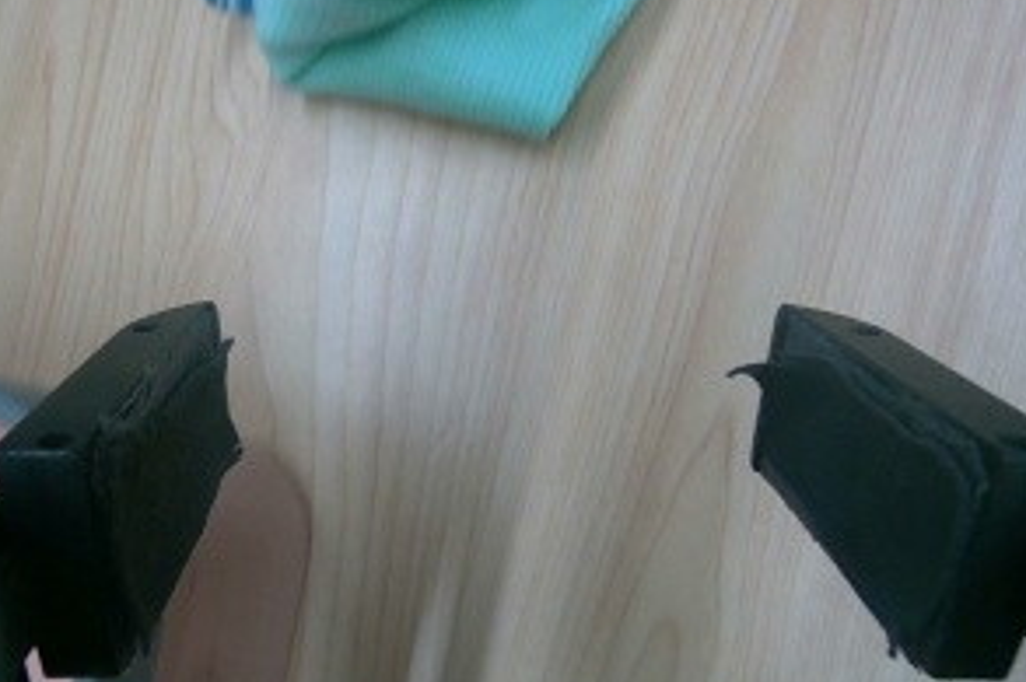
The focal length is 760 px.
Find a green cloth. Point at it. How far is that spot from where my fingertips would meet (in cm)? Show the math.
Where the fingertips would meet: at (505, 377), depth ≈ 11.2 cm
Green cloth: at (460, 29), depth ≈ 19.5 cm
Ahead = object depth − fingertip depth = 19.5 − 11.2 = 8.3 cm
Right of the fingertips ≈ -0.4 cm
Down from the fingertips ≈ -8.8 cm
Straight-line distance = √(ahead² + right² + down²) = √(8.3² + (-0.4)² + (-8.8)²) = 12.1 cm
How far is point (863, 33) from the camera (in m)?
0.176
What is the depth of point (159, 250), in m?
0.230
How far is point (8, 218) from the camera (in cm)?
25.0
